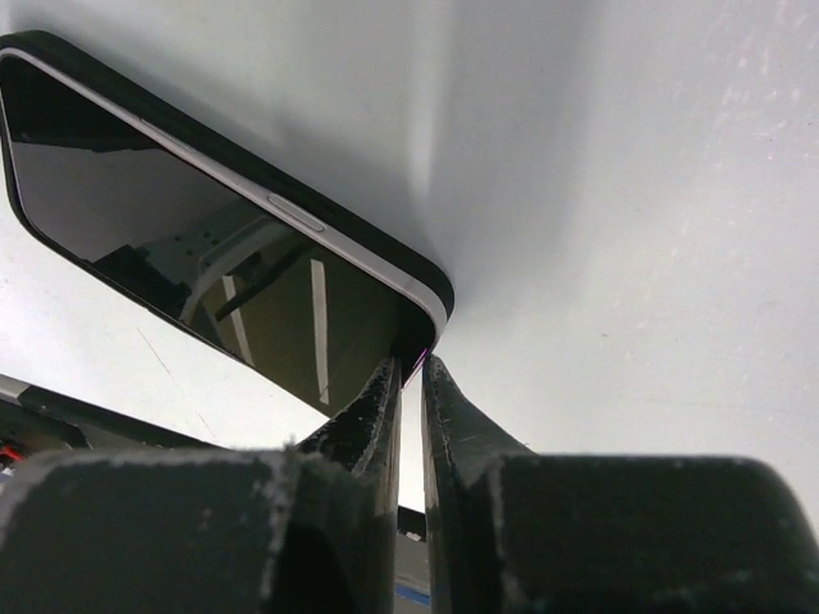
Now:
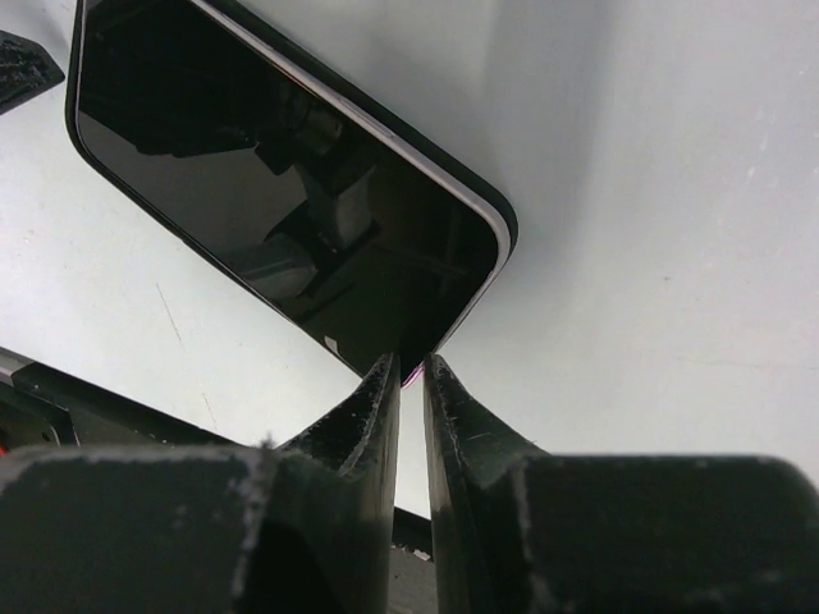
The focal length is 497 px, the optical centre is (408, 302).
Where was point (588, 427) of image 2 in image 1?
[543, 446]
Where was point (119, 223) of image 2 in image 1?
[89, 276]
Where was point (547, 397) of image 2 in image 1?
[505, 423]
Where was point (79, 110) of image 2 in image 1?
[22, 192]
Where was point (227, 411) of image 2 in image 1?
[223, 428]
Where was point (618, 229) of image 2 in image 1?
[556, 294]
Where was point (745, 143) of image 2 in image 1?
[667, 227]
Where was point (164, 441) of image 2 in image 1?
[172, 452]
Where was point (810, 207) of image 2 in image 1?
[728, 282]
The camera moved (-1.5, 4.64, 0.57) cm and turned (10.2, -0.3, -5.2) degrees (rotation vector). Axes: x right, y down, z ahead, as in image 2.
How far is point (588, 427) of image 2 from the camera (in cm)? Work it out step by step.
Match in image 1: (543, 446)
Lens distortion: small
Corrected for the turn = (543, 446) rotated by (-10.2, 0.3, 5.2) degrees = (537, 562)
Disparity in y = 562 − 427 = 135 px
Pixels from centre = 562 − 302 = 260 px
Depth = (focal length × move down − pixels from centre × move ahead) ÷ disparity = (497 × 4.64 − 260 × 0.57) ÷ 135 = (2306.08 − 148.2) ÷ 135 = 2157.88 ÷ 135 = 16.0 cm
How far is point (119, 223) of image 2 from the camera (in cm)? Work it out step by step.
Match in image 1: (89, 276)
Lens distortion: small
Corrected for the turn = (89, 276) rotated by (-10.2, 0.3, 5.2) degrees = (92, 336)
Disparity in y = 336 − 223 = 113 px
Pixels from centre = 336 − 302 = 34 px
Depth = (focal length × move down − pixels from centre × move ahead) ÷ disparity = (497 × 4.64 − 34 × 0.57) ÷ 113 = (2306.08 − 19.38) ÷ 113 = 2286.7 ÷ 113 = 20.2 cm
